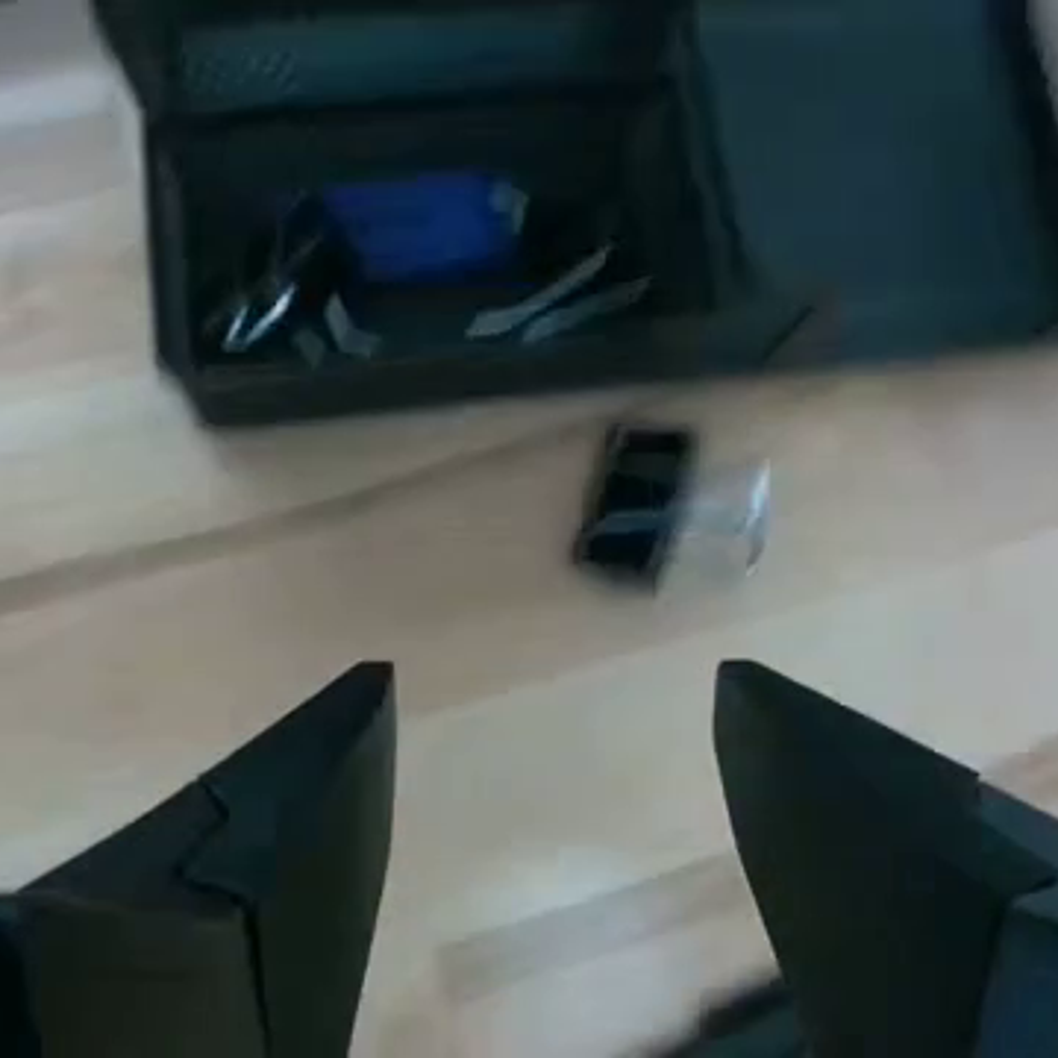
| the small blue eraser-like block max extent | 3.8 cm |
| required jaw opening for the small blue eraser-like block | 2.3 cm |
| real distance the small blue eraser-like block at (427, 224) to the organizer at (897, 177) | 11.4 cm |
